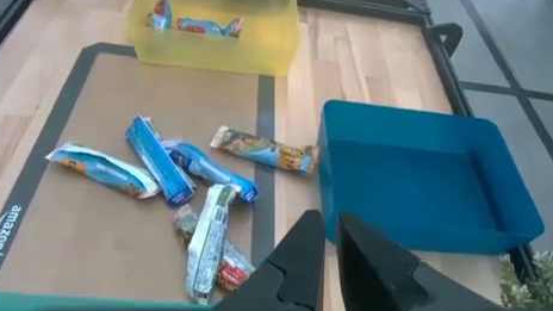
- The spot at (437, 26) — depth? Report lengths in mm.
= 751
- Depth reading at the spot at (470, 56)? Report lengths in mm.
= 2378
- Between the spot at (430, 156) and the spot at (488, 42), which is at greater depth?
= spot at (488, 42)
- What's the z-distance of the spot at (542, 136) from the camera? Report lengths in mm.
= 2013
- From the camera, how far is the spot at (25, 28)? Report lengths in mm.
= 600
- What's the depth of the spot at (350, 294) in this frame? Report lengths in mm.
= 88
